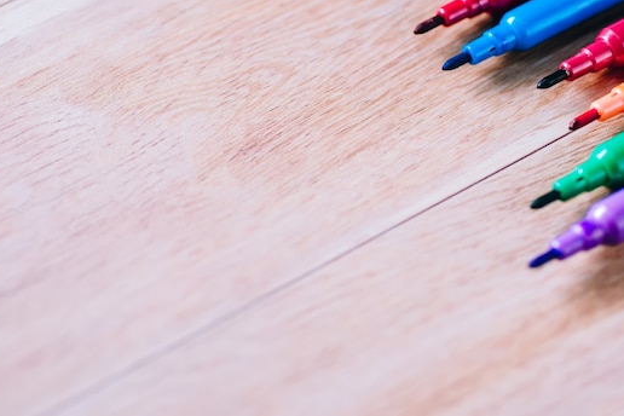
[request] How far does the colored pen seen at 591,57 lie from the point of view of this shot?
[reply] approximately 37.2 centimeters
[request] Is the point at 32,260 in excess of 70 centimeters from the lens? Reply YES or NO.
[reply] NO
[request] Where along the depth axis is the point at 358,261, counting from the camera?
[reply] approximately 35.1 centimeters
[request] how far away is the colored pen seen at 591,57 from the point at 32,260
[reply] approximately 15.3 centimeters
